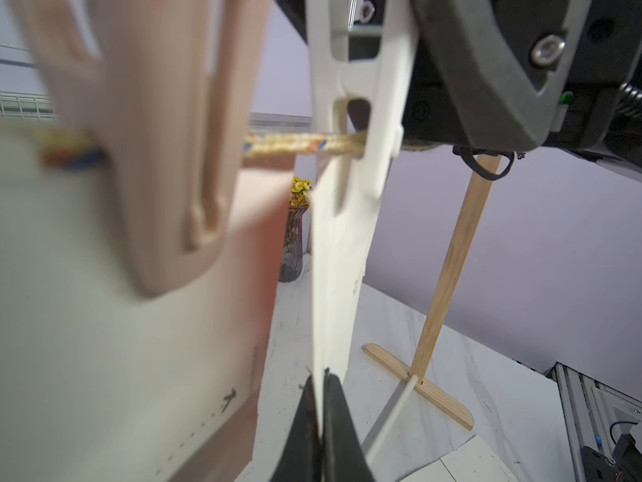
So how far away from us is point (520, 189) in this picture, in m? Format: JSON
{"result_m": 0.595}
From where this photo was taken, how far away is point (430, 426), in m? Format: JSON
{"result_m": 0.473}
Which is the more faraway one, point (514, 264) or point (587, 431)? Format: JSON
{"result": "point (514, 264)"}
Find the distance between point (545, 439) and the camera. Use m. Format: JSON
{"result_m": 0.485}
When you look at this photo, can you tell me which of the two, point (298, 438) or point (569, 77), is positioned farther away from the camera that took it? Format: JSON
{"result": "point (569, 77)"}
